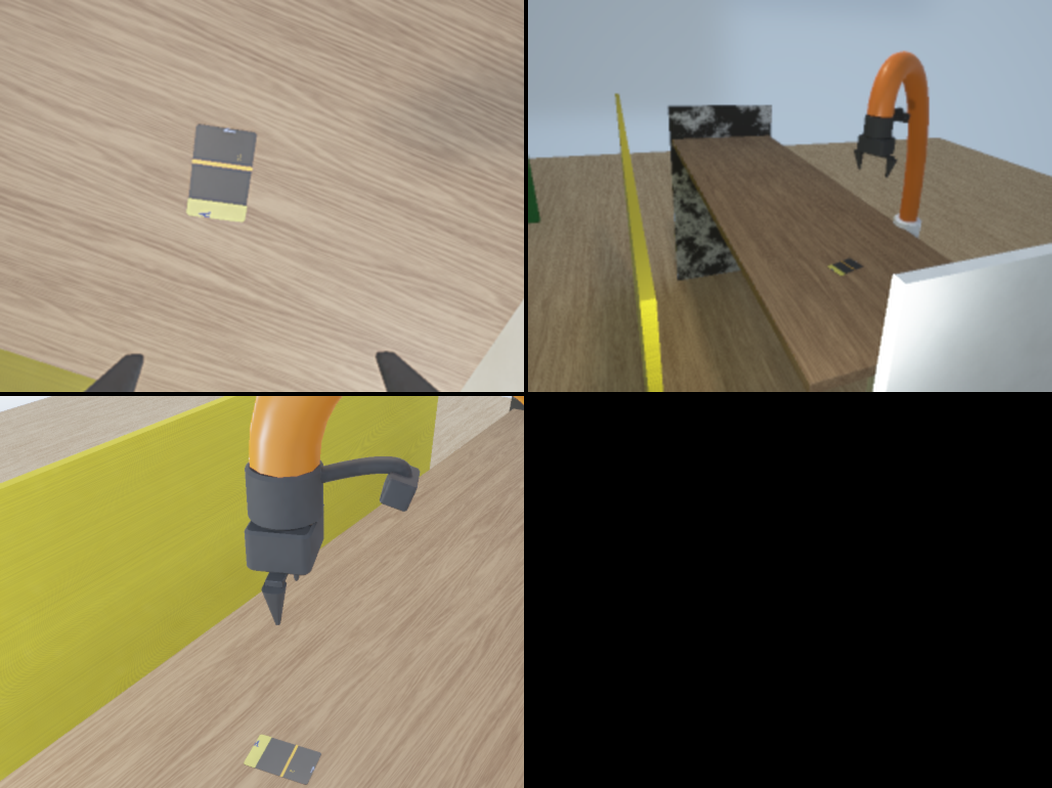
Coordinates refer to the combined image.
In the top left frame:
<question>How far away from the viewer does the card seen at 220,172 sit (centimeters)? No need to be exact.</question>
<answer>About 40 centimeters.</answer>
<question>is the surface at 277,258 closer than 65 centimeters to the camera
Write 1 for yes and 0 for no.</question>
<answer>1</answer>
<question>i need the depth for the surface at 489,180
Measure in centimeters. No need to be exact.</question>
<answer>The camera is 41 centimeters from the surface at 489,180.</answer>
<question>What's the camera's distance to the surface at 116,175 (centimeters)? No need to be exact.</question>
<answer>The depth is 40 centimeters.</answer>
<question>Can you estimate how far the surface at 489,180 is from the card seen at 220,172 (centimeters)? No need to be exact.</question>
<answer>Roughly 25 centimeters in a straight line.</answer>
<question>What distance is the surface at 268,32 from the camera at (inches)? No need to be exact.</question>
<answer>About 14 inches.</answer>
